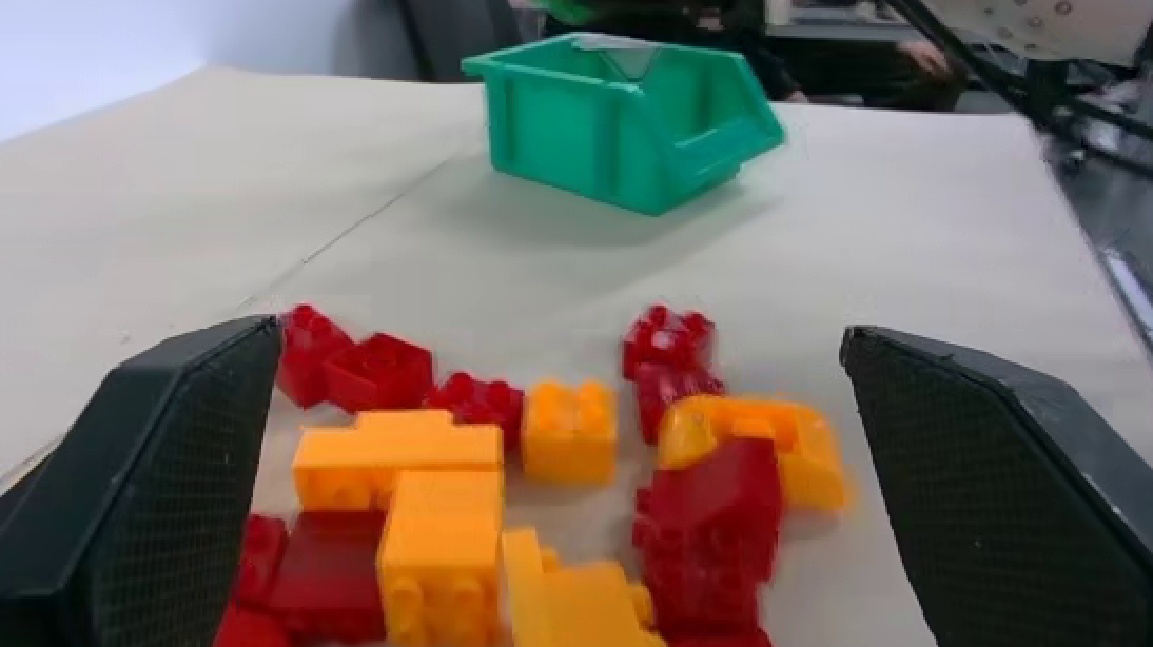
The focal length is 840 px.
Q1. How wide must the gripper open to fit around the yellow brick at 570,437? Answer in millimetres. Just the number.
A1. 31

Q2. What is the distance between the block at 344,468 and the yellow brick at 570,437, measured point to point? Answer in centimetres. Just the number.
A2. 7.6

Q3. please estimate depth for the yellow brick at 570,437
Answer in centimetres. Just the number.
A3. 27.8

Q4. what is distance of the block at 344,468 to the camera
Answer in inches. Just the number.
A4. 9.7

